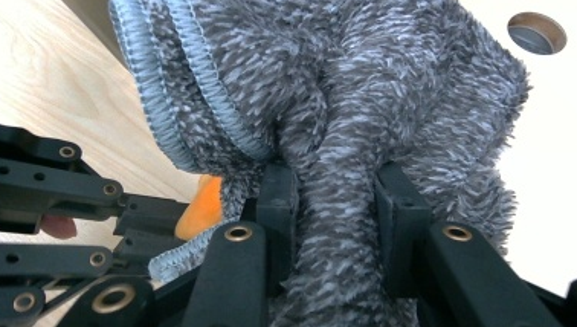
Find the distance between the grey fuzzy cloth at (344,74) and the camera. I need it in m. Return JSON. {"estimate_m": 0.093}
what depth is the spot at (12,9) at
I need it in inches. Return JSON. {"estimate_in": 12.1}
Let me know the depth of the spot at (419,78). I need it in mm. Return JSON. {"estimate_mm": 94}
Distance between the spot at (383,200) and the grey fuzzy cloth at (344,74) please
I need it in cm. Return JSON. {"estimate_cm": 3.8}
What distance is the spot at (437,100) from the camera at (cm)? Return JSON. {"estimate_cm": 10.7}
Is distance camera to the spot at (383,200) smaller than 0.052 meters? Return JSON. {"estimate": false}
